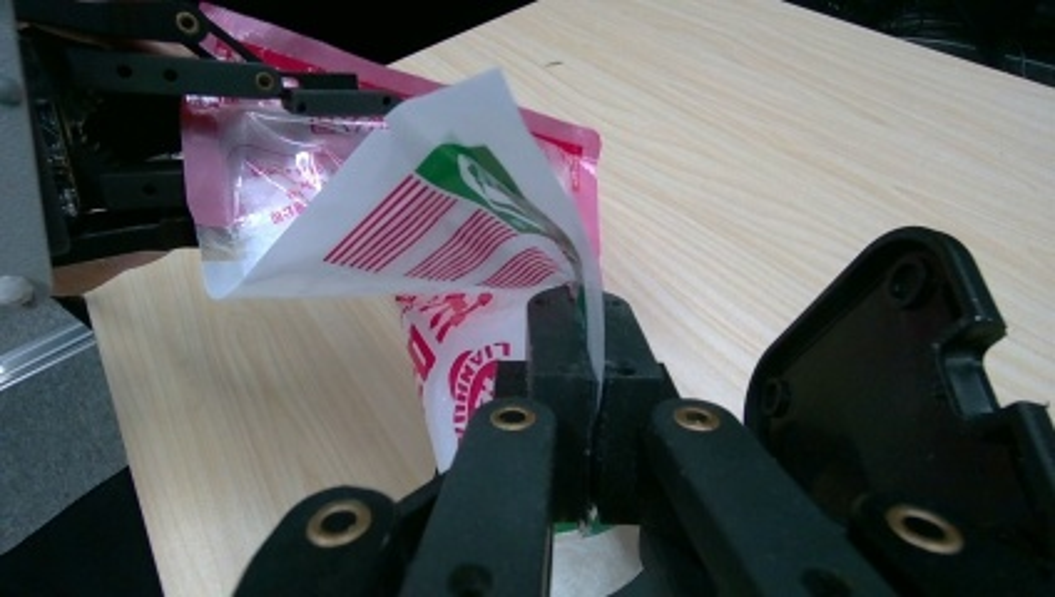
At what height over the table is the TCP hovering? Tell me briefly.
I'd estimate 14.1 centimeters.

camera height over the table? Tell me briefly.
It's 23.4 centimeters up.

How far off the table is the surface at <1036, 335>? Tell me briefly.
Its height is 0.0 centimeters.

